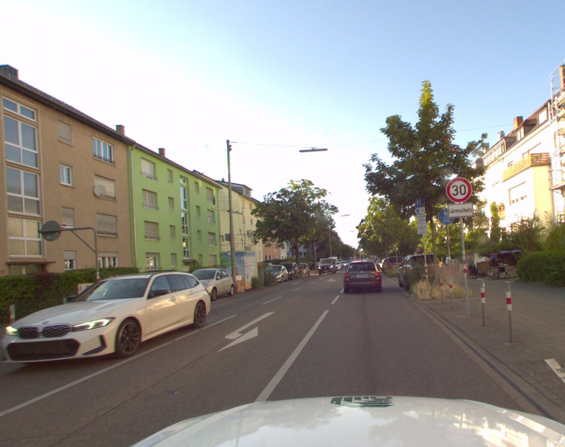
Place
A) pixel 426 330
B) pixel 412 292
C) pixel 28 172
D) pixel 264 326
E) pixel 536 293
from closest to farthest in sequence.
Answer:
pixel 426 330
pixel 264 326
pixel 536 293
pixel 412 292
pixel 28 172

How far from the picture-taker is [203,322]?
9908 mm

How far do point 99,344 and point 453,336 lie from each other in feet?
19.9

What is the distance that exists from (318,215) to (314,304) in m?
27.9

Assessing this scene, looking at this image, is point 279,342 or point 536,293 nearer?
point 279,342

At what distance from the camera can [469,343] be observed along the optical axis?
562 cm

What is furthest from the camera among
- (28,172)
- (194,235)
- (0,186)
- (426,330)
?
(194,235)

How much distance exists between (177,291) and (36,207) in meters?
20.7

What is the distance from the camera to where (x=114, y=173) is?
3258 centimetres

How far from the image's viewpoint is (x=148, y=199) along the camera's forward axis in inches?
1451

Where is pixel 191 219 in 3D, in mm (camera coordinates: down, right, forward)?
(-268, -9353, 44199)

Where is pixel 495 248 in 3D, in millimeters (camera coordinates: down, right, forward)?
(1332, 12039, 19437)

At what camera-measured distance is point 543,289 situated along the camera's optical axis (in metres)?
11.2

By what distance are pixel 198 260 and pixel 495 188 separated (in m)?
33.2

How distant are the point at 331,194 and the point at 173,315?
3476cm

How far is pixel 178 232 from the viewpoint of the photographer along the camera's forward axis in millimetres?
41157

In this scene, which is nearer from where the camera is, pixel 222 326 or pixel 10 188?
pixel 222 326

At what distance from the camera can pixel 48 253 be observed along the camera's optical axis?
2569 cm

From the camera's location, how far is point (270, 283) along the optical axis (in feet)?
93.6

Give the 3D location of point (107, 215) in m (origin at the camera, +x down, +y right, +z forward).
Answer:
(-0.46, -12.52, 31.30)

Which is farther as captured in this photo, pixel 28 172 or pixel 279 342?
pixel 28 172

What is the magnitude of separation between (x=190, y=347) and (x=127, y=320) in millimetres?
1165

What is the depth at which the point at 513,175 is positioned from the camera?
28.2 metres
